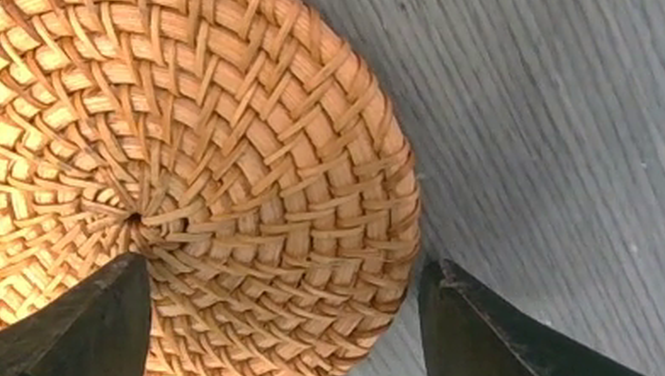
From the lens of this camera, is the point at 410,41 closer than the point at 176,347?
Yes

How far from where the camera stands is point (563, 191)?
0.140 m

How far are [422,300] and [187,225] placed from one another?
0.164ft

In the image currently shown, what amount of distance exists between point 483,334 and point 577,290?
0.179 ft

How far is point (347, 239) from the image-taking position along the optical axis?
14.1cm

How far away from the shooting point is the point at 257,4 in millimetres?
124

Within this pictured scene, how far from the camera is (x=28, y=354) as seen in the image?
0.301ft

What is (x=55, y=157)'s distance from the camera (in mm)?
138

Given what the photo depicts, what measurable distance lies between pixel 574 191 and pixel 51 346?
9.6 cm

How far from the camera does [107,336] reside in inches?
4.58

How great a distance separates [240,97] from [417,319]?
0.062 meters

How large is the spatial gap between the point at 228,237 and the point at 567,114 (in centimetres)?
6.7

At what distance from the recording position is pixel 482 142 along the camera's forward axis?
0.137m

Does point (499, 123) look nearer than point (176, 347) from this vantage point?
Yes

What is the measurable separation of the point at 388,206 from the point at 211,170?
3.4 cm

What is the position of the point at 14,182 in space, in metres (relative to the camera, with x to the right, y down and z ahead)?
(-0.062, -0.001, 0.140)

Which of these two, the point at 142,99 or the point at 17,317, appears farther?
the point at 17,317

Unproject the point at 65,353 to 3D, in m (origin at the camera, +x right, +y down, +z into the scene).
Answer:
(-0.035, 0.022, 0.095)

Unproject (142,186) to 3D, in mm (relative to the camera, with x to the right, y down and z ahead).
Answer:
(-36, 0, 139)

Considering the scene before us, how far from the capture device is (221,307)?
151 millimetres

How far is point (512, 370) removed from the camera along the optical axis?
3.58 inches
